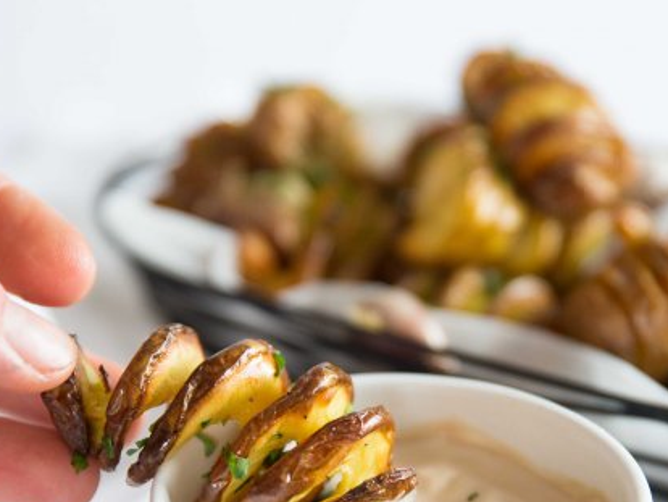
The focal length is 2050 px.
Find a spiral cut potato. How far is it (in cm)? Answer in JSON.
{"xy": [268, 447], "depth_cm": 36.6}
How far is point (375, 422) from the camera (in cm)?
36.4
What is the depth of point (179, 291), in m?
0.532
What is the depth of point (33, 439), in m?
0.409
